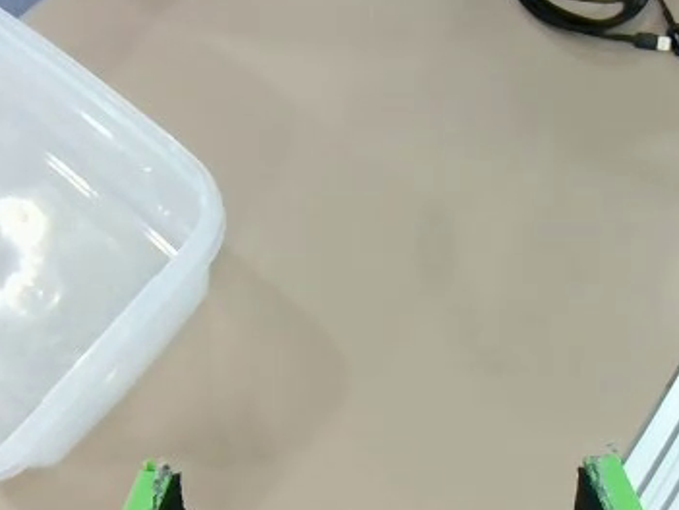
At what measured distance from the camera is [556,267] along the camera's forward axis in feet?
1.578

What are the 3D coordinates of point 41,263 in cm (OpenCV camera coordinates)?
(-20.7, 0.4, 45.7)

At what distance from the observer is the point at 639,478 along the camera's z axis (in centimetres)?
56.1

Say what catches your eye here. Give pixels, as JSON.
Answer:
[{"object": "clear bin", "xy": [200, 217]}]

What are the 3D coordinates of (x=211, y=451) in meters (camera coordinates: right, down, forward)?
(-0.080, 0.120, 0.418)

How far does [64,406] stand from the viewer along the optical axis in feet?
1.034

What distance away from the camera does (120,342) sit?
0.327 m

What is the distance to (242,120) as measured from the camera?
517 millimetres

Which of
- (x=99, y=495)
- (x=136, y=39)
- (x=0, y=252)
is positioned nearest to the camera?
(x=99, y=495)

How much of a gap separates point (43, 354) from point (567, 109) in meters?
0.434

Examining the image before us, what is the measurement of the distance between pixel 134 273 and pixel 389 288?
17.3cm

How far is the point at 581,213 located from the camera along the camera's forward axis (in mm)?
501

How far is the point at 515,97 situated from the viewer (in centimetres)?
54.1

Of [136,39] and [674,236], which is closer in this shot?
[674,236]

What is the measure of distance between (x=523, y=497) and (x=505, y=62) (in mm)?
344

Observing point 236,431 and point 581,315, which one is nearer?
point 236,431

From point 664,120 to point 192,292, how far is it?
0.408 meters

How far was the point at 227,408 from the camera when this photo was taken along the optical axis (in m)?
0.429
